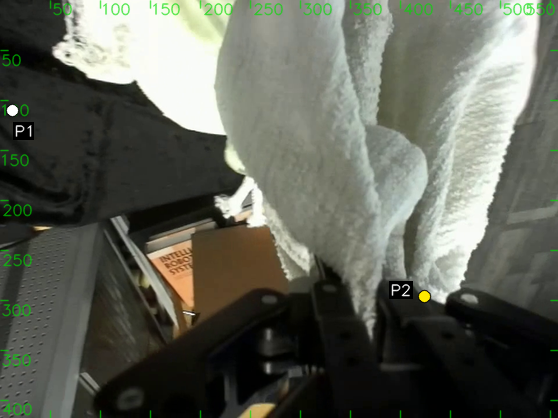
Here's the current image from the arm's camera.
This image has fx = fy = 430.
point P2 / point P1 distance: 16.0 inches
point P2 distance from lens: 5.0 inches
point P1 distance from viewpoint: 15.2 inches
